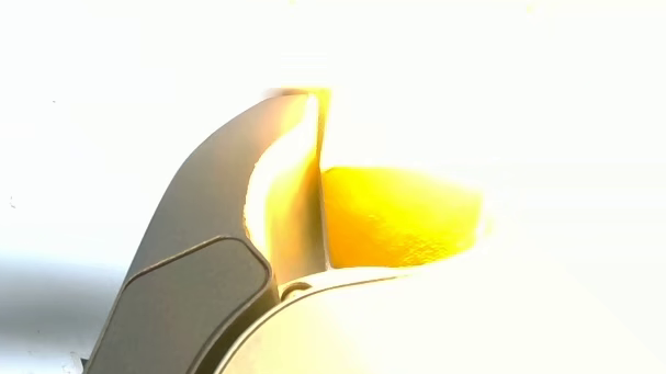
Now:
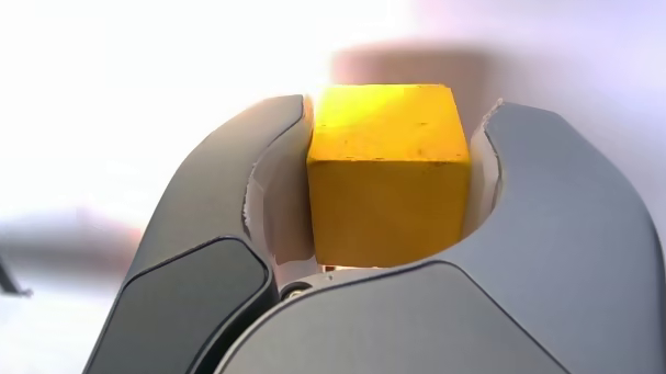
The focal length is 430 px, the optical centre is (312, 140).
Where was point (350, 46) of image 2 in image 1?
hidden
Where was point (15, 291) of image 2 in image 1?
out of view
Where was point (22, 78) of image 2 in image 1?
out of view
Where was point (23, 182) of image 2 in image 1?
out of view
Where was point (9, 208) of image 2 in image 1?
out of view
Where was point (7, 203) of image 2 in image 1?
out of view
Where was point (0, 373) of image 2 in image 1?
out of view
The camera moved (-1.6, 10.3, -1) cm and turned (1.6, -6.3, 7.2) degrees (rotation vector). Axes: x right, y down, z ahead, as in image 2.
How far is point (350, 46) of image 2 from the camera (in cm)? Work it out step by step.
In image 1: hidden, so can't triangulate
Depth by eye ≈ 20.0 cm
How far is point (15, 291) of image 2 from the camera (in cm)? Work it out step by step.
In image 1: out of view, so can't triangulate
Depth by eye ≈ 36.1 cm
